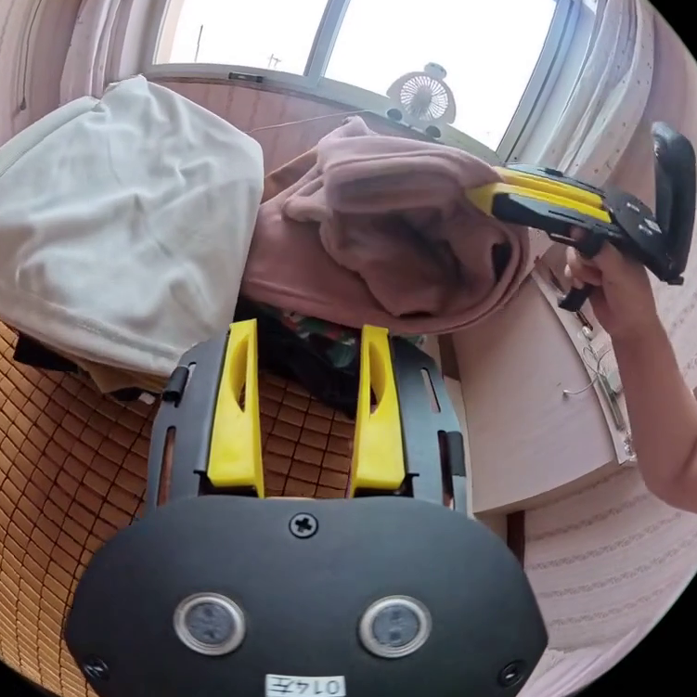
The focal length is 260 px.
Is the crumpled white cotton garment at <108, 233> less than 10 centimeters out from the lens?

Nope

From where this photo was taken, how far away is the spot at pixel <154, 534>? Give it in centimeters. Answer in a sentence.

The spot at pixel <154, 534> lies at roughly 4.1 centimeters from the camera.

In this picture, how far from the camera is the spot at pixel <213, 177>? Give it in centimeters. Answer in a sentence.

In camera coordinates, the spot at pixel <213, 177> has a depth of 27.8 centimeters.

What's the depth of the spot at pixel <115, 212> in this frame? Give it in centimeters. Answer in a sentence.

The spot at pixel <115, 212> is at a depth of 17.9 centimeters.

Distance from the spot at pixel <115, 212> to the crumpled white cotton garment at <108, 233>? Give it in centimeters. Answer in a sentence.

The segment joining the crumpled white cotton garment at <108, 233> and the spot at pixel <115, 212> has a length of 3.1 centimeters.

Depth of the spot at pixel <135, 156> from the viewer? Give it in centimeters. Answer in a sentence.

The distance between the lens and the spot at pixel <135, 156> is 20.0 centimeters.

